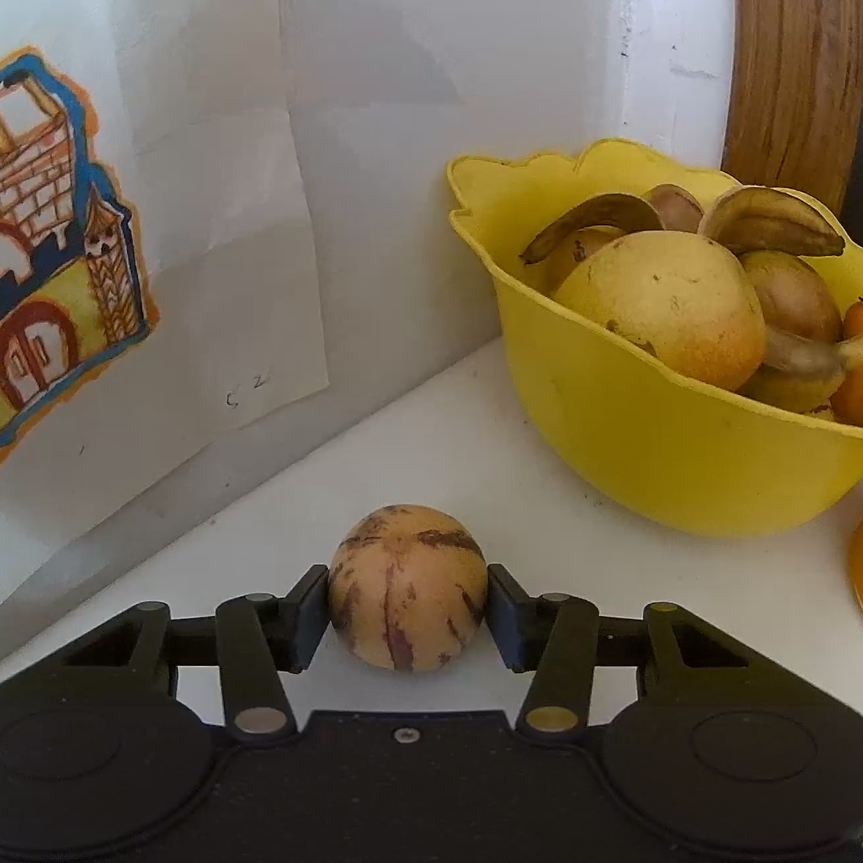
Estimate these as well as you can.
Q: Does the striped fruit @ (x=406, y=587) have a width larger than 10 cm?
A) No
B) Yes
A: A
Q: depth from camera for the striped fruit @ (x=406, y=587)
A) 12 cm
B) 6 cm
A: A
